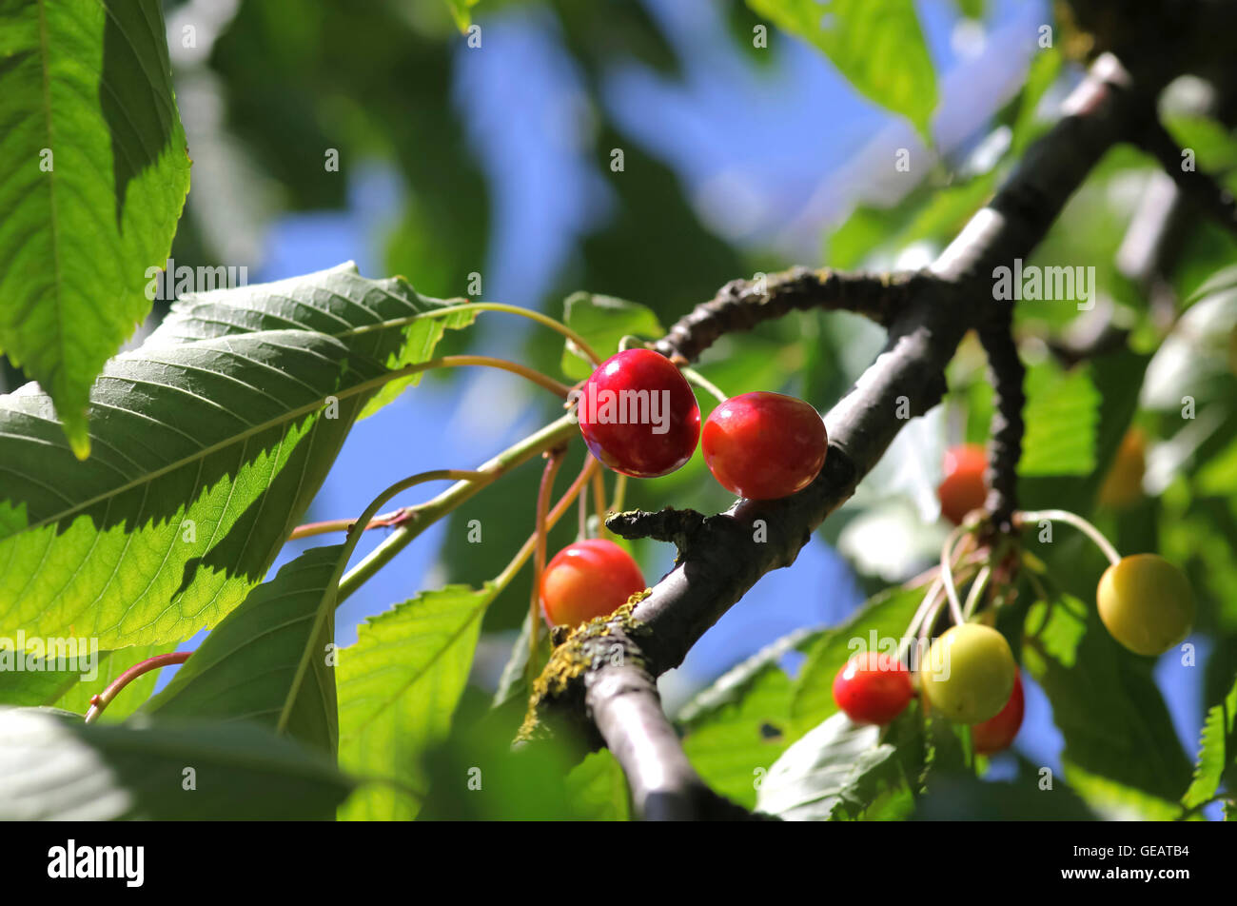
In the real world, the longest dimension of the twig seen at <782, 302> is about 2 in.
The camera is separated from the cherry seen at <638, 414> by 8 in.
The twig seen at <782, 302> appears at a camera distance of 10 in.
